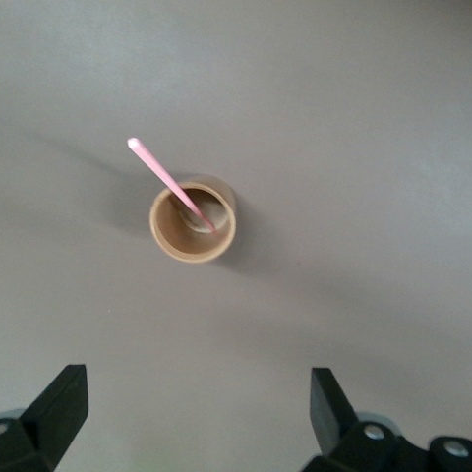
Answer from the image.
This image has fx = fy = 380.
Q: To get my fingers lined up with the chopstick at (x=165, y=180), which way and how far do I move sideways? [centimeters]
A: Something like 4.5 cm to the left.
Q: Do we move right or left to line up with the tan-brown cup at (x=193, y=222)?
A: From what I can see, left.
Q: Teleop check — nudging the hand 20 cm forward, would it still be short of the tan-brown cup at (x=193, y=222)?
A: Yes.
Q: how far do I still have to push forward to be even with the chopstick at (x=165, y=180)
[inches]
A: It's 8.1 in.
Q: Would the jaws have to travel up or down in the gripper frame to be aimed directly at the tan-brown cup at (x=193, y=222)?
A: Shift up.
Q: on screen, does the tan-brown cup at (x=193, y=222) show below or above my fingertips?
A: The tan-brown cup at (x=193, y=222) appears above the fingertips in the picture.
